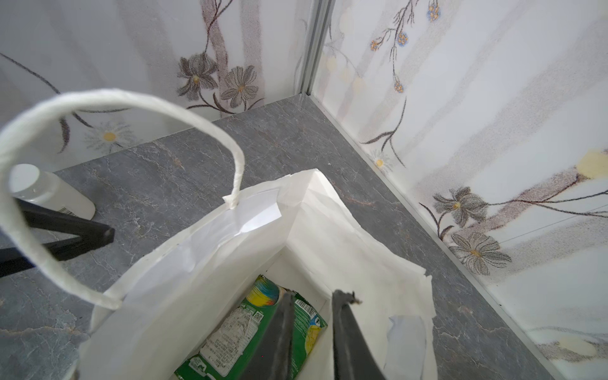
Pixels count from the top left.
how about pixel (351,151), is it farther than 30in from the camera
No
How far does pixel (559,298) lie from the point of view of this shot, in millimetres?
395mm
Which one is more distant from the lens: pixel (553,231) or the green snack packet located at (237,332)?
Pixel (553,231)
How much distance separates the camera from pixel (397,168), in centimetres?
54.7cm
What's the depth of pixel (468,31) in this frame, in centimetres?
34.6cm
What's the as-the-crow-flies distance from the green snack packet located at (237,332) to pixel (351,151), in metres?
0.436m
